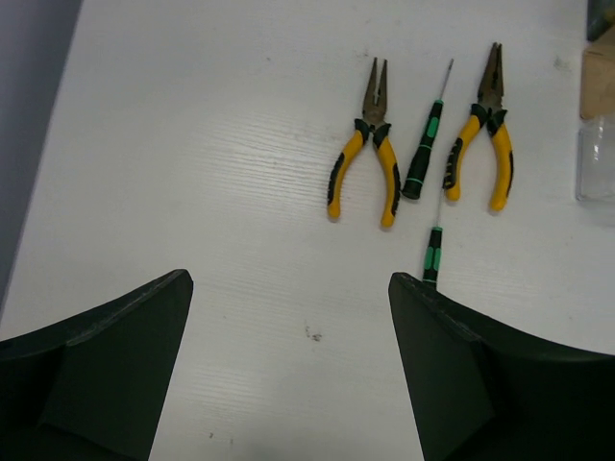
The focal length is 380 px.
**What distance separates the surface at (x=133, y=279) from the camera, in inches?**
13.5 in.

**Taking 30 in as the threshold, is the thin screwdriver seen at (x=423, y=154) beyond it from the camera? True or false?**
False.

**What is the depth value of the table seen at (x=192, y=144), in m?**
0.356 m.

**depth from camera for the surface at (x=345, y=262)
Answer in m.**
0.344 m.

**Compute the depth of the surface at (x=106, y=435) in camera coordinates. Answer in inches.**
3.5 in.

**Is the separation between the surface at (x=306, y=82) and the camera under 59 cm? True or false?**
True.

